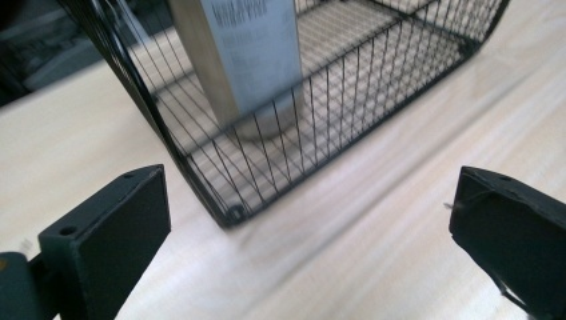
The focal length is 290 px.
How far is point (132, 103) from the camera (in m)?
0.329
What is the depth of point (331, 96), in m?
0.293
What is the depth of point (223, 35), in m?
0.179
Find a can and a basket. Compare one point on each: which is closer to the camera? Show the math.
Can: at (255, 60), depth ≈ 19.2 cm
Basket: at (228, 200), depth ≈ 23.7 cm
Comparison: 19.2 < 23.7
Answer: can
